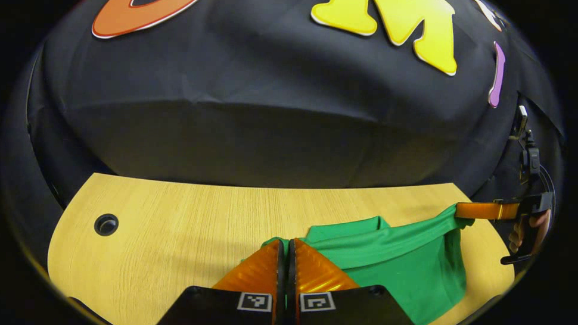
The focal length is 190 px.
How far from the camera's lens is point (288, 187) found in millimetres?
358

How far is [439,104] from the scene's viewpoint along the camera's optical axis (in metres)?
0.287

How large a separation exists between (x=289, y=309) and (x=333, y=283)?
0.030 meters

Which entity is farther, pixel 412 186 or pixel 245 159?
pixel 412 186

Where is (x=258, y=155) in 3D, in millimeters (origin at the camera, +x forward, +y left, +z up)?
(308, 49, 13)

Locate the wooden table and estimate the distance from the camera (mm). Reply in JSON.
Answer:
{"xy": [179, 227], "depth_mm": 224}

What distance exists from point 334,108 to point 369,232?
0.226 m

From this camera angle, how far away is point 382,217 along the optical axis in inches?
12.31

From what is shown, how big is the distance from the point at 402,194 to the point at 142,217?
0.520 m

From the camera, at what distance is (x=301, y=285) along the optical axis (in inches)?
3.08

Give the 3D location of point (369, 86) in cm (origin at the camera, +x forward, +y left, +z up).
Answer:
(25.8, -12.5, 13.7)

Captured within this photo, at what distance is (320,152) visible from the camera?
320 mm

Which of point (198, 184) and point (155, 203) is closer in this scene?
point (155, 203)

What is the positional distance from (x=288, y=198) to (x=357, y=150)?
0.517 ft

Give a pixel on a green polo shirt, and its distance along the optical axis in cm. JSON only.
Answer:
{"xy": [405, 271], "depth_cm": 20.6}

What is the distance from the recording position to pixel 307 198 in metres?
0.336

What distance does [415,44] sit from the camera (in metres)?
0.218

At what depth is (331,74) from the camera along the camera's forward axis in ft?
0.804

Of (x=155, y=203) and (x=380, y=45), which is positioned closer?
(x=380, y=45)
